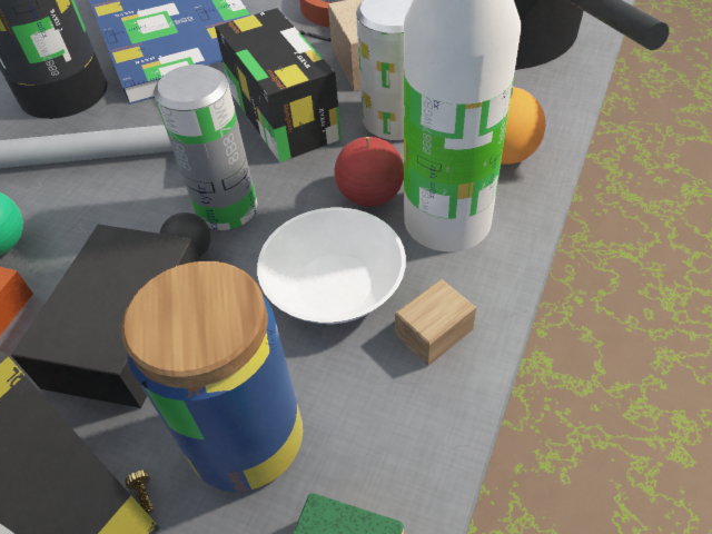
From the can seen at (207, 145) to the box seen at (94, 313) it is 144 millimeters.
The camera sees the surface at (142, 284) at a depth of 484 millimeters.
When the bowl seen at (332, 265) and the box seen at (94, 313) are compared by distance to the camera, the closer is the box.
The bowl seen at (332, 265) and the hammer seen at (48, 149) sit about 292 millimeters from each other.
